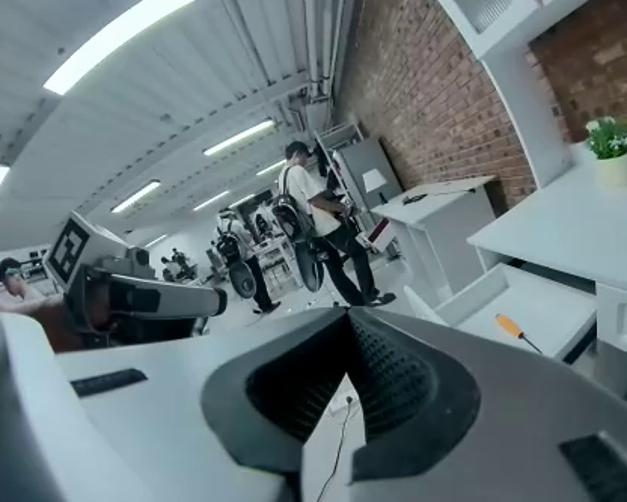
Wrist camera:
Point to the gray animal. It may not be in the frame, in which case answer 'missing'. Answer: missing
Give a pixel on a screwdriver, and its distance along the optical axis in centimeters. It may not be in the frame, in which case answer 'missing'. Answer: column 513, row 330, 44 centimetres
